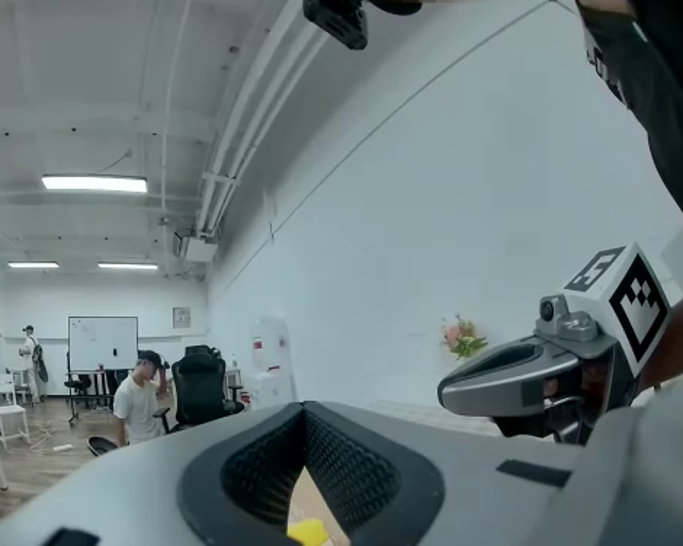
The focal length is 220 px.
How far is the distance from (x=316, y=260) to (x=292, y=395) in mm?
1112

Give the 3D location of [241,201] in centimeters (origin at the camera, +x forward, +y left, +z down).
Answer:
(296.6, 142.0, -109.9)

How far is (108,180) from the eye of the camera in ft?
4.492

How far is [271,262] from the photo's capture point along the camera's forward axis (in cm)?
210.6

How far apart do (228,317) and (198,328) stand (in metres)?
2.106

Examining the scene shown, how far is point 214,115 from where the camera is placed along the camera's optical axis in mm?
1997

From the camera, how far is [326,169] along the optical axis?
4.920 feet

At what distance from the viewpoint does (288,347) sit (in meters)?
1.733

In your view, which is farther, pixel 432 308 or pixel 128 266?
pixel 128 266

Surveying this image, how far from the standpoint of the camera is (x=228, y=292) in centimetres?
331.7

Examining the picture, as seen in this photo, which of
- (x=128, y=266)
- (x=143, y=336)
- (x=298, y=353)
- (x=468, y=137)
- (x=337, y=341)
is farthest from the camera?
(x=143, y=336)

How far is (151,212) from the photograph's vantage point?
276.7cm

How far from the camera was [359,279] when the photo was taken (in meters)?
1.213

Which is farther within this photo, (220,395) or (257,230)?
(257,230)

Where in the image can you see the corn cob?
(304, 532)

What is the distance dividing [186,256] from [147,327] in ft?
7.179

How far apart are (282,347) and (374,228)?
48.05 inches

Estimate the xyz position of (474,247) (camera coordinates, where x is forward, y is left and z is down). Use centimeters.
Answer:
(78.9, -49.4, -10.1)
